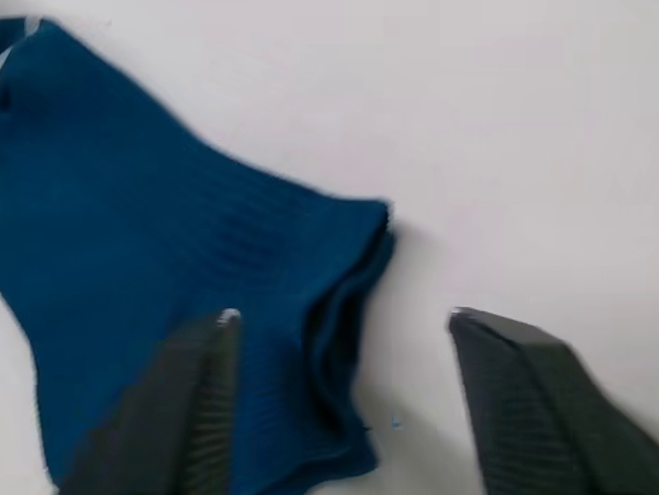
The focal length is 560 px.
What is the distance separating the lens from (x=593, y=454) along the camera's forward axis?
0.200ft

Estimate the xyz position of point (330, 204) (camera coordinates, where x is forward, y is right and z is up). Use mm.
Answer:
(143, 0, 11)

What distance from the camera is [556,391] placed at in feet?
0.225

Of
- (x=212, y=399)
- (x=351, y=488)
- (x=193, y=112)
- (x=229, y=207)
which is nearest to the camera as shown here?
(x=212, y=399)

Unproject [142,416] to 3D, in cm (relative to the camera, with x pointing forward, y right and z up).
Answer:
(6.3, -2.2, -2.0)

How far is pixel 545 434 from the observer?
6.7 cm

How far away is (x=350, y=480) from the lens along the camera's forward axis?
0.119 m

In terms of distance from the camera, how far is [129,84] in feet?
0.612

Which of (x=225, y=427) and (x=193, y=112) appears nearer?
(x=225, y=427)

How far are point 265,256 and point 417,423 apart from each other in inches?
2.16

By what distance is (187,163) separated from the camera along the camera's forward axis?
167mm

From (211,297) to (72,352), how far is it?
45 millimetres

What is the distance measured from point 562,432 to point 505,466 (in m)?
0.017

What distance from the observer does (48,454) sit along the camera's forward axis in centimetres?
15.2

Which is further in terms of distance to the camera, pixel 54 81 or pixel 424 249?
pixel 54 81

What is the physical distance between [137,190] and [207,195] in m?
0.028

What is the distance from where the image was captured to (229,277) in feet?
0.470

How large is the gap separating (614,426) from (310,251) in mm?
83

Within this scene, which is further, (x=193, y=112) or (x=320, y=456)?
(x=193, y=112)

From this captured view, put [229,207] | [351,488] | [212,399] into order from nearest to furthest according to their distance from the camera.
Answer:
[212,399], [351,488], [229,207]

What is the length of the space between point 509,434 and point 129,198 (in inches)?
5.25

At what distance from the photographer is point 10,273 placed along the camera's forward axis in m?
0.169

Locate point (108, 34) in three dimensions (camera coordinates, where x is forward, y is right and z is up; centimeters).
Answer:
(22.7, -9.2, 8.8)
